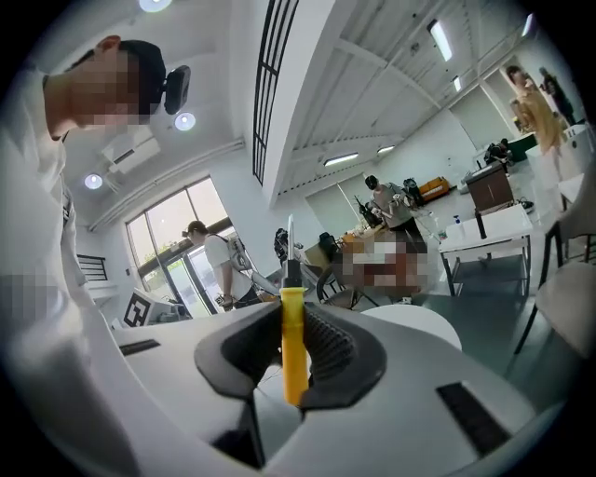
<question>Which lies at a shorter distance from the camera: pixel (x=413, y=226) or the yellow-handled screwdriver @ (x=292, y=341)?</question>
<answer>yellow-handled screwdriver @ (x=292, y=341)</answer>
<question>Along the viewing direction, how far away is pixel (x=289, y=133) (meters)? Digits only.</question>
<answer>1.728</answer>
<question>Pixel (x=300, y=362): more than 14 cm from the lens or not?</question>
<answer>No</answer>
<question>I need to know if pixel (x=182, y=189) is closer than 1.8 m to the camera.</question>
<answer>No</answer>
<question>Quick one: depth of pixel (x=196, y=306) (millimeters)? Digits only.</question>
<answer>3593</answer>
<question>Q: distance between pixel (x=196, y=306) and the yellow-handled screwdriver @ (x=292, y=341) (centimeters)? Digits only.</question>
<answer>511.1</answer>
